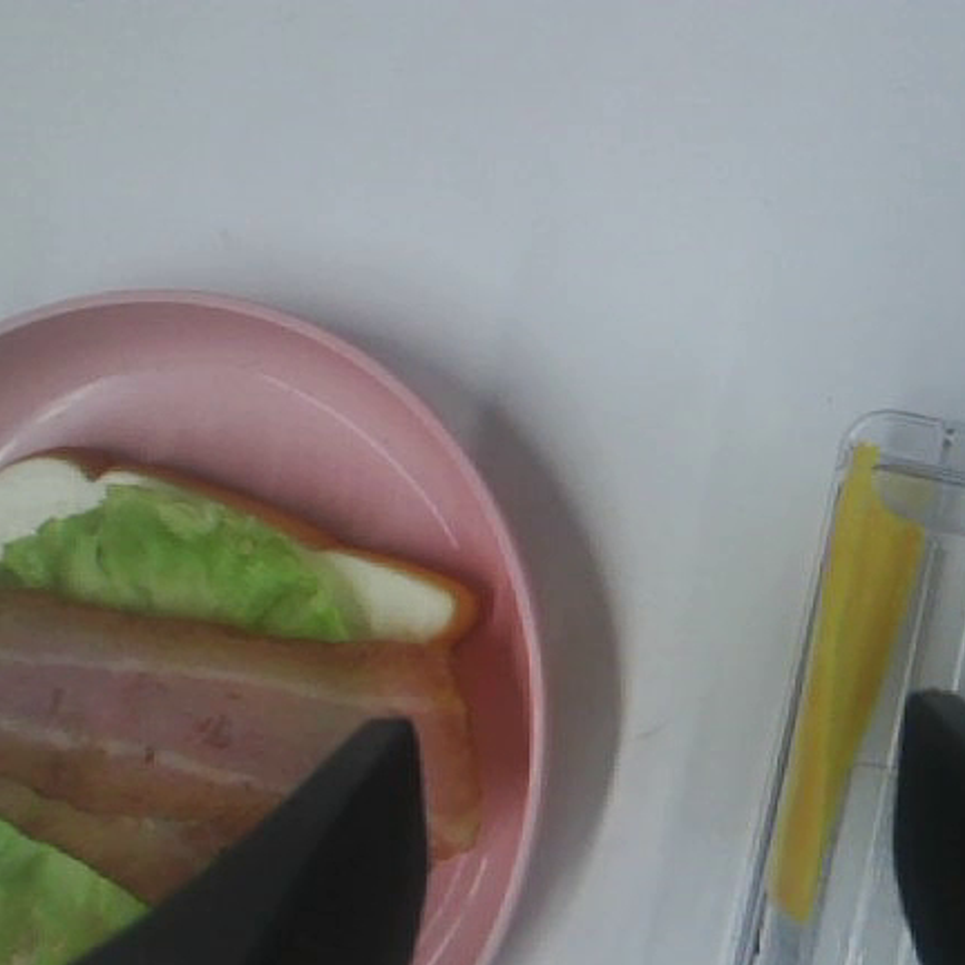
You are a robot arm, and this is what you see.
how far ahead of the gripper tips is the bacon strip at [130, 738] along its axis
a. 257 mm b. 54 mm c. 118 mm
c. 118 mm
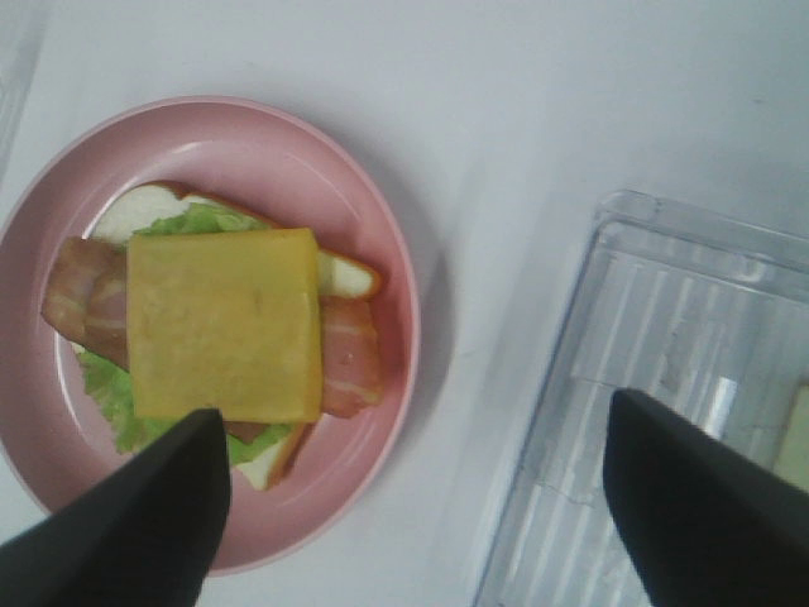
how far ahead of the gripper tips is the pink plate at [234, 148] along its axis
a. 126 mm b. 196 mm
b. 196 mm
